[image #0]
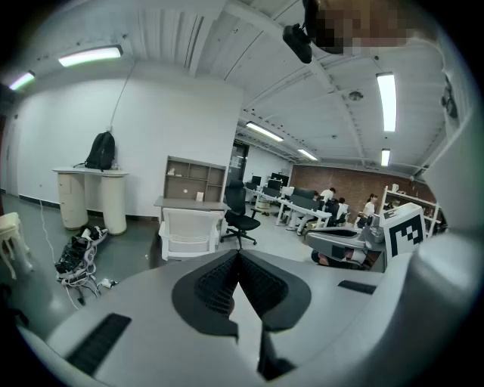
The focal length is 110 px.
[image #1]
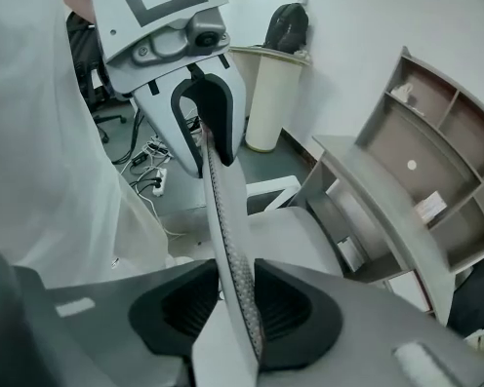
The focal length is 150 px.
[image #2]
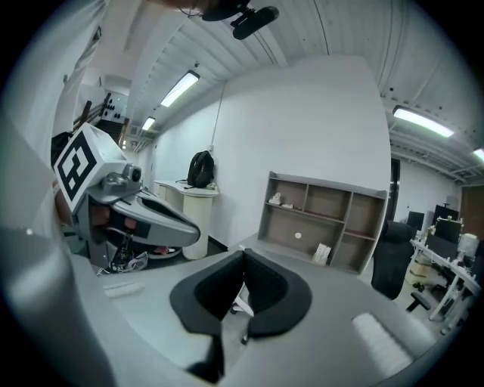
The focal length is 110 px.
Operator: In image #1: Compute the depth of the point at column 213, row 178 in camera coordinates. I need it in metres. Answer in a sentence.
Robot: The distance between the lens and the point at column 213, row 178 is 0.13 meters.
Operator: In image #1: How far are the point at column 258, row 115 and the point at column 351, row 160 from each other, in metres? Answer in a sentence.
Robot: In the real scene, the point at column 258, row 115 and the point at column 351, row 160 are separated by 0.74 meters, point to point.
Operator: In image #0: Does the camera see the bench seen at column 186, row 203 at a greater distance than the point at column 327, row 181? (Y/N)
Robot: N
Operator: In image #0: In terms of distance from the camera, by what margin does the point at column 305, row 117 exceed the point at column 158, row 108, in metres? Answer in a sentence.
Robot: The point at column 305, row 117 is more remote from the camera than the point at column 158, row 108 by 1.10 meters.
